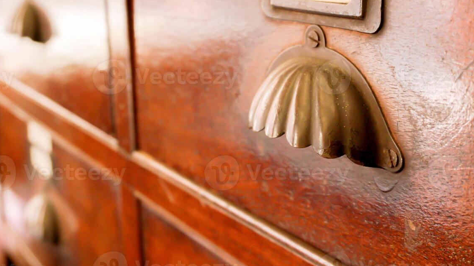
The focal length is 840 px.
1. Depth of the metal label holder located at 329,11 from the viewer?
0.40m
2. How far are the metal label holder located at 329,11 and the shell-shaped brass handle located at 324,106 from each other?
0.05m
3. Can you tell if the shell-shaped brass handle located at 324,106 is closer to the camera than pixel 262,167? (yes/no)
yes
